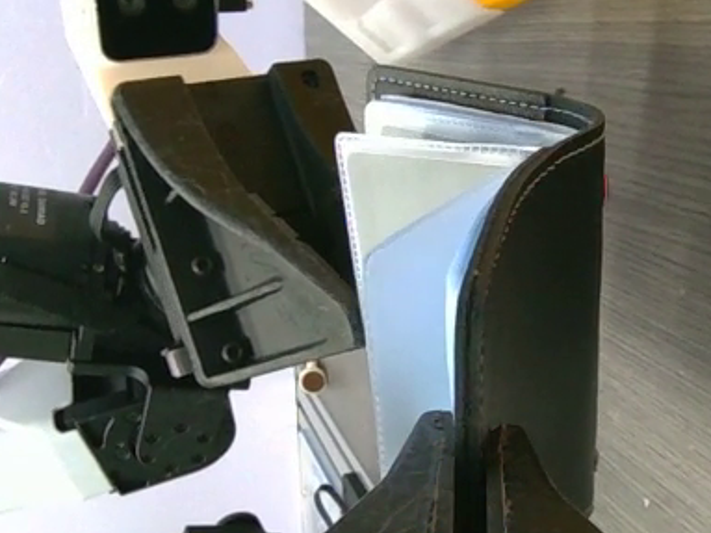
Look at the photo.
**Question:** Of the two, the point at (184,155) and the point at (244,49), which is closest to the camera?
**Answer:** point at (184,155)

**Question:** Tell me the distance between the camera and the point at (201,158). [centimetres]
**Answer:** 26.3

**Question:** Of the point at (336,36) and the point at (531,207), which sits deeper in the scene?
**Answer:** point at (336,36)

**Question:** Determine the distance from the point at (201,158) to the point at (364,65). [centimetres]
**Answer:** 29.3

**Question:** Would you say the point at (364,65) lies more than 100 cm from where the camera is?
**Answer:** No

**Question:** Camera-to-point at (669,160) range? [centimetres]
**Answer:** 23.8

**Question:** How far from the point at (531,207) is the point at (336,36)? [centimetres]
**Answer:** 47.4

